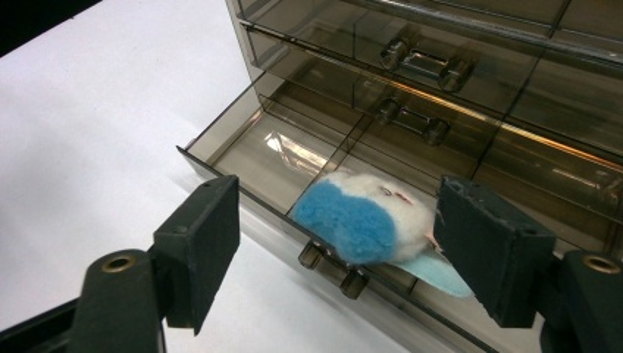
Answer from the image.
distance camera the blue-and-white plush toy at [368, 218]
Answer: ~0.133 m
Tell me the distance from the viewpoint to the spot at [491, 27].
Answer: ~0.106 m
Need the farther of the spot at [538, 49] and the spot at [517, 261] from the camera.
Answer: The spot at [538, 49]
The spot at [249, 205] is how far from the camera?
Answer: ~0.188 m
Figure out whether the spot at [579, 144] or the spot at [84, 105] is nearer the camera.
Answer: The spot at [579, 144]
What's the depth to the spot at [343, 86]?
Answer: ~0.172 m
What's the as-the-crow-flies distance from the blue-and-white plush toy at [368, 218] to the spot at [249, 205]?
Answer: ~0.081 m
